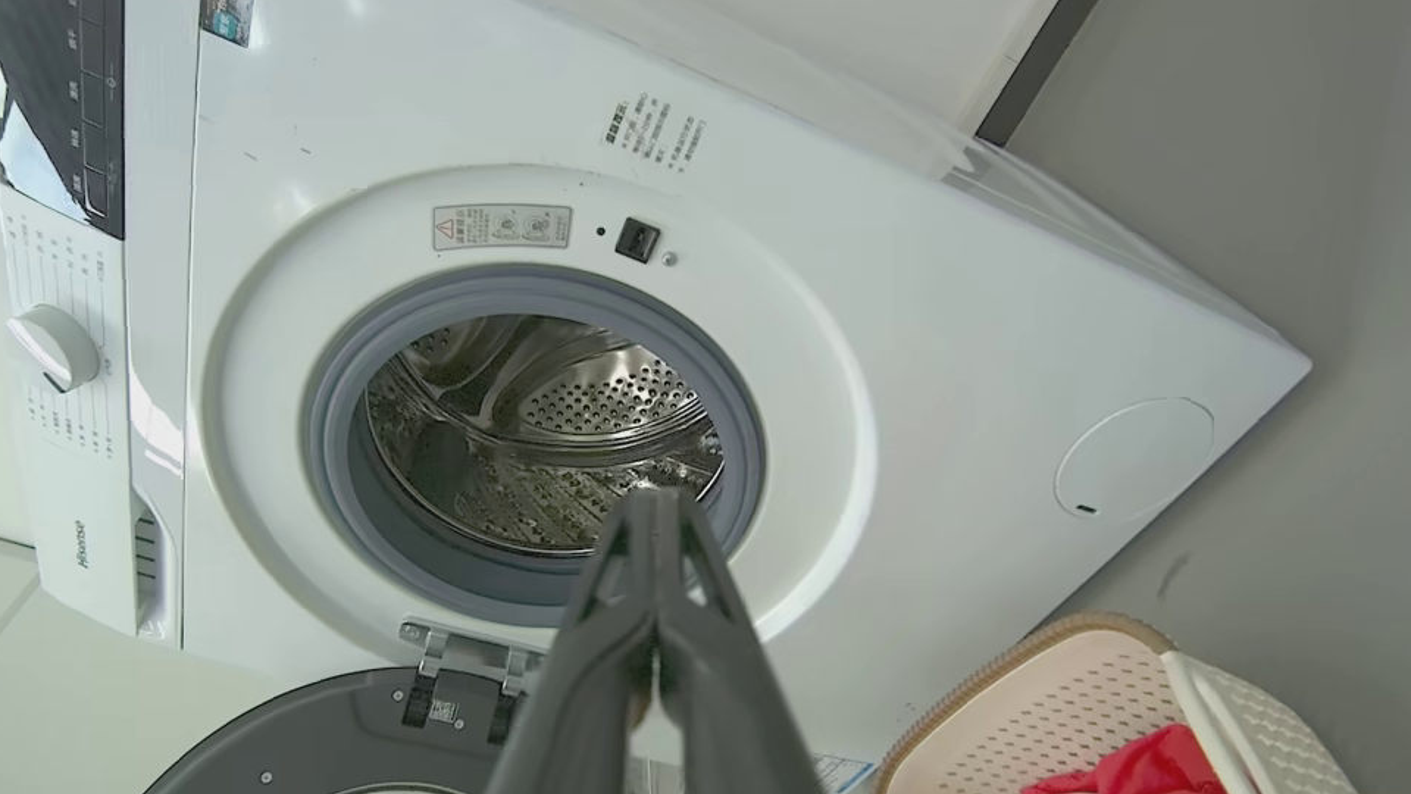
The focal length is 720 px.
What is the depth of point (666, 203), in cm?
41.2
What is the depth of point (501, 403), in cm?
95.8
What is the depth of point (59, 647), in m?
1.162
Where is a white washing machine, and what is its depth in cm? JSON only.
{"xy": [482, 253], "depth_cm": 43.5}
